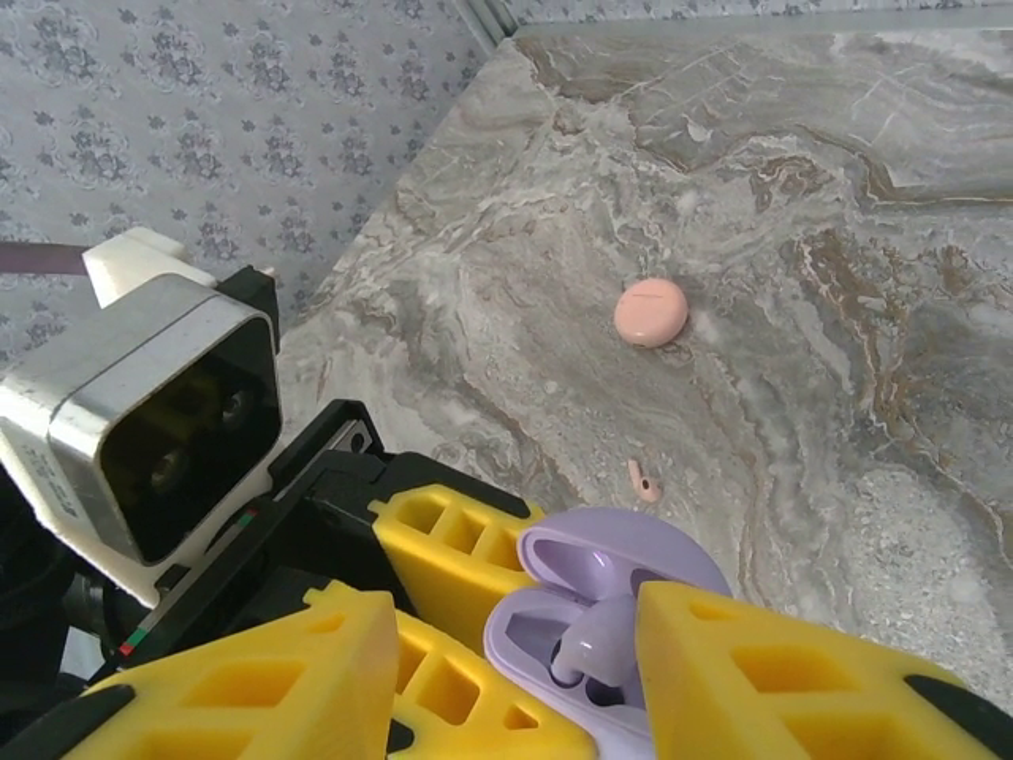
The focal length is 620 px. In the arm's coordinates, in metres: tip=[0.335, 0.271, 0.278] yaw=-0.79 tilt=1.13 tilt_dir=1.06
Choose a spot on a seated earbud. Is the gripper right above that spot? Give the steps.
Seated earbud: pixel (591, 646)
Spot straight below the gripper: (610, 653)
Error right in the image ≈ -0.004 m
Error up in the image ≈ 0.001 m
Image right, in the arm's axes = (cos(yaw), sin(yaw)) = (cos(-0.79), sin(-0.79)) = (0.704, -0.710)
Image up, in the arm's axes = (-sin(yaw), cos(yaw)) = (0.710, 0.704)
Move = error right × image right + error up × image up = -0.004 × (0.704, -0.710) + 0.001 × (0.710, 0.704) = (-0.002, 0.004) m
Goal = tip + move = (0.335, 0.271) + (-0.002, 0.004) = (0.333, 0.275) m
Distance to move = √((-0.002)² + 0.004²) = 0.004 m
Lined up (within 0.02 m)? 0.004 < 0.02, so yes
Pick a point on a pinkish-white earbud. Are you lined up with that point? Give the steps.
Pinkish-white earbud: pixel (640, 482)
Spot straight below the gripper: (610, 653)
Error right in the image ≈ -0.058 m, ignoring height (the point only appears right of the landing spot because of the viewpoint)
Error up in the image ≈ 0.136 m
Image right, in the arm's axes = (cos(yaw), sin(yaw)) = (cos(-0.79), sin(-0.79)) = (0.704, -0.710)
Image up, in the arm's axes = (-sin(yaw), cos(yaw)) = (0.710, 0.704)
Move = error right × image right + error up × image up = -0.058 × (0.704, -0.710) + 0.136 × (0.710, 0.704) = (0.056, 0.137) m
Goal = tip + move = (0.335, 0.271) + (0.056, 0.137) = (0.391, 0.408) m
Distance to move = √(0.056² + 0.137²) = 0.148 m
Lined up (within 0.02 m)? 0.148 ≥ 0.02, so no
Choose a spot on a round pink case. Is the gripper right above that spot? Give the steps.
Round pink case: pixel (651, 311)
Spot straight below the gripper: (610, 653)
Error right in the image ≈ -0.028 m, ignoring height (the point only appears right of the landing spot because of the viewpoint)
Error up in the image ≈ 0.245 m
Image right, in the arm's axes = (cos(yaw), sin(yaw)) = (cos(-0.79), sin(-0.79)) = (0.704, -0.710)
Image up, in the arm's axes = (-sin(yaw), cos(yaw)) = (0.710, 0.704)
Move = error right × image right + error up × image up = -0.028 × (0.704, -0.710) + 0.245 × (0.710, 0.704) = (0.154, 0.192) m
Goal = tip + move = (0.335, 0.271) + (0.154, 0.192) = (0.489, 0.463) m
Distance to move = √(0.154² + 0.192²) = 0.246 m
Lined up (within 0.02 m)? 0.246 ≥ 0.02, so no
